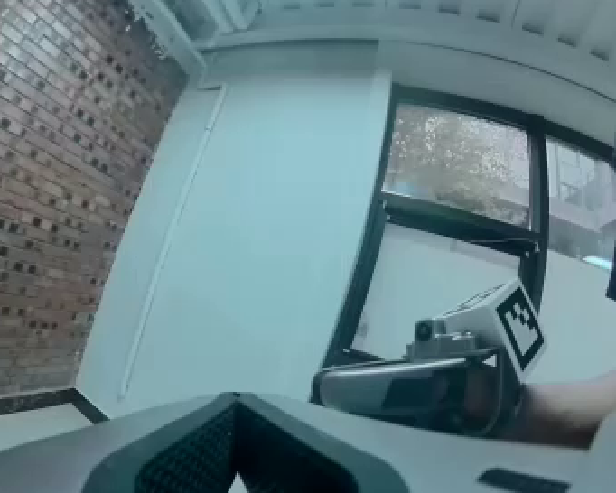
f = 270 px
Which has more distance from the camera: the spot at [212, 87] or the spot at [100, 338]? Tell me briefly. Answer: The spot at [212, 87] is the more distant one.
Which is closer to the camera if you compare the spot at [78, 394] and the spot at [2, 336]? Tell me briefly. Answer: That's the spot at [2, 336].
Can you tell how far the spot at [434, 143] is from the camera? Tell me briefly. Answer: Maybe 159 cm.
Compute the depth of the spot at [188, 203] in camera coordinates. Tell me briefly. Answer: Looks like 144 cm.
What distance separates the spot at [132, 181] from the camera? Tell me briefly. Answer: 147 cm or so.
